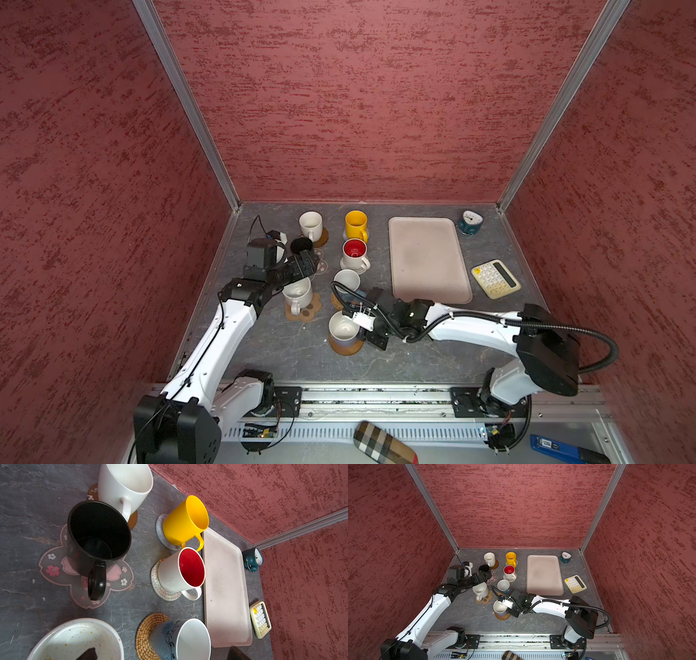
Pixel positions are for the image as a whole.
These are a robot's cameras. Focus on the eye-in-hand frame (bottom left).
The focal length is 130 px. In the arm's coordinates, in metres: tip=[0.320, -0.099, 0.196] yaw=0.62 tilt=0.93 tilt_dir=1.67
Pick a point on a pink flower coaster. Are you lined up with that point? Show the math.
Pink flower coaster: pixel (55, 569)
Spot straight below the gripper: (120, 642)
Offset right in the picture ≈ -0.085 m
Offset up in the picture ≈ 0.099 m
Picture right, in the arm's axes = (cos(yaw), sin(yaw)) = (cos(0.62), sin(0.62)) = (0.814, 0.581)
Picture up, in the arm's axes = (-sin(yaw), cos(yaw)) = (-0.581, 0.814)
Move = offset right × picture right + offset up × picture up = -0.085 × (0.814, 0.581) + 0.099 × (-0.581, 0.814) = (-0.127, 0.031) m
Goal = tip + move = (0.320, -0.099) + (-0.127, 0.031) = (0.193, -0.068) m
Length of the move = √((-0.127)² + 0.031²) = 0.131 m
Lined up (within 0.02 m)? 0.131 ≥ 0.02, so no
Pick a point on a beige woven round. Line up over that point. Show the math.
Beige woven round: pixel (156, 583)
Spot straight below the gripper: (120, 642)
Offset right in the picture ≈ 0.111 m
Offset up in the picture ≈ 0.106 m
Picture right, in the arm's axes = (cos(yaw), sin(yaw)) = (cos(0.62), sin(0.62)) = (0.814, 0.581)
Picture up, in the arm's axes = (-sin(yaw), cos(yaw)) = (-0.581, 0.814)
Move = offset right × picture right + offset up × picture up = 0.111 × (0.814, 0.581) + 0.106 × (-0.581, 0.814) = (0.029, 0.151) m
Goal = tip + move = (0.320, -0.099) + (0.029, 0.151) = (0.349, 0.052) m
Length of the move = √(0.029² + 0.151²) = 0.154 m
Lined up to begin with (within 0.02 m)? 0.154 ≥ 0.02, so no
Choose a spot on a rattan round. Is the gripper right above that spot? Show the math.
Rattan round: pixel (146, 641)
Spot straight below the gripper: (120, 642)
Offset right in the picture ≈ 0.088 m
Offset up in the picture ≈ -0.013 m
Picture right, in the arm's axes = (cos(yaw), sin(yaw)) = (cos(0.62), sin(0.62)) = (0.814, 0.581)
Picture up, in the arm's axes = (-sin(yaw), cos(yaw)) = (-0.581, 0.814)
Move = offset right × picture right + offset up × picture up = 0.088 × (0.814, 0.581) + (-0.013) × (-0.581, 0.814) = (0.079, 0.041) m
Goal = tip + move = (0.320, -0.099) + (0.079, 0.041) = (0.399, -0.058) m
Length of the move = √(0.079² + 0.041²) = 0.089 m
Lined up (within 0.02 m)? 0.089 ≥ 0.02, so no
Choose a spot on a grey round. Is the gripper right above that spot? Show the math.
Grey round: pixel (160, 530)
Spot straight below the gripper: (120, 642)
Offset right in the picture ≈ 0.116 m
Offset up in the picture ≈ 0.249 m
Picture right, in the arm's axes = (cos(yaw), sin(yaw)) = (cos(0.62), sin(0.62)) = (0.814, 0.581)
Picture up, in the arm's axes = (-sin(yaw), cos(yaw)) = (-0.581, 0.814)
Move = offset right × picture right + offset up × picture up = 0.116 × (0.814, 0.581) + 0.249 × (-0.581, 0.814) = (-0.050, 0.270) m
Goal = tip + move = (0.320, -0.099) + (-0.050, 0.270) = (0.270, 0.171) m
Length of the move = √((-0.050)² + 0.270²) = 0.275 m
Lined up (within 0.02 m)? 0.275 ≥ 0.02, so no
